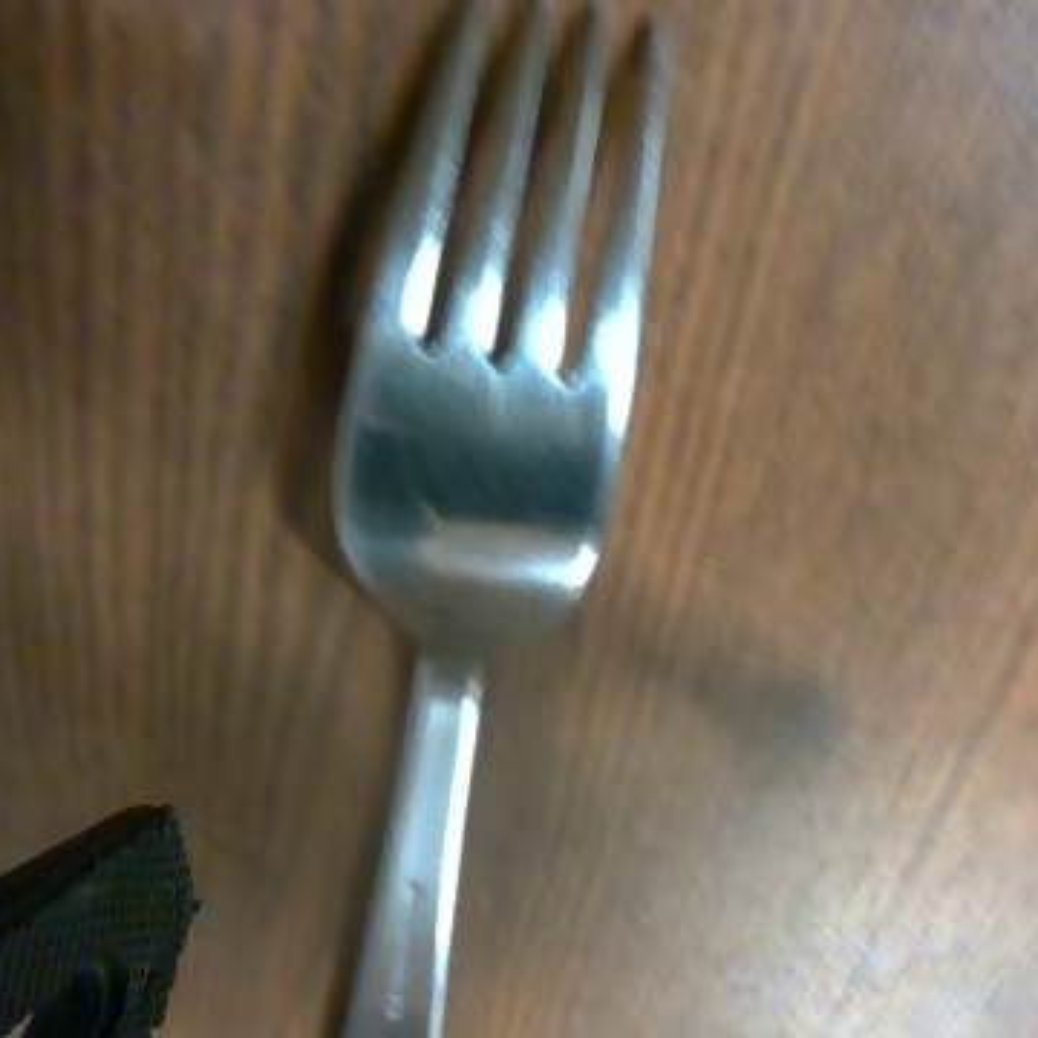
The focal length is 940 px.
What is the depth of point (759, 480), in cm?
10.8
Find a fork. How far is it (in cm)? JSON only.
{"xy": [482, 428], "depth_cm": 9.3}
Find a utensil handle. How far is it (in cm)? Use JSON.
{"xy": [399, 990], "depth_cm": 15.4}
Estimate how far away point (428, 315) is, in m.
0.090
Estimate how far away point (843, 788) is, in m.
0.131
